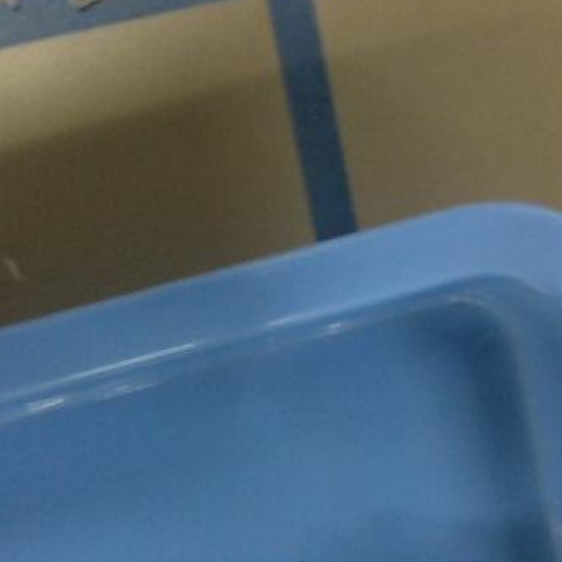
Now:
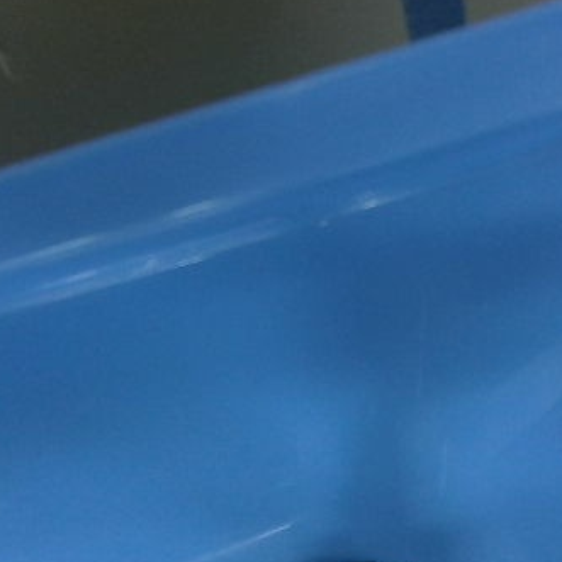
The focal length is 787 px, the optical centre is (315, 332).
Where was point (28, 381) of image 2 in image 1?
out of view
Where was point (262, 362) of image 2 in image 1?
[181, 492]
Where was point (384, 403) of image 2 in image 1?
[278, 523]
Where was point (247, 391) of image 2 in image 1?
[169, 515]
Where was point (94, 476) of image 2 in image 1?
out of view
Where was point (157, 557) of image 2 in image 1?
out of view
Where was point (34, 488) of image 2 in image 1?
out of view
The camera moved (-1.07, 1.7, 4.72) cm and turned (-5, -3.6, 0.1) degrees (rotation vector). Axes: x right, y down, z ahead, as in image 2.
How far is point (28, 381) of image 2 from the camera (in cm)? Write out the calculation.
Same point in image 1: out of view, so can't triangulate
Estimated depth: about 15.8 cm
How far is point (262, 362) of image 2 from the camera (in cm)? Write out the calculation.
Same point in image 1: (181, 492)
Lens distortion: small
Without the rotation = (181, 492) rotated by (5, 3.6, -0.1) degrees = (233, 421)
Disparity in y = 421 - 362 = 59 px
Pixels from centre = 421 - 332 = 89 px
Depth = (focal length * move down - pixels from centre * move ahead) / disparity = (787 * 1.7 - 89 * 4.72) / 59 = (1337.9 - 420.08) / 59 = 917.82 / 59 = 15.6 cm
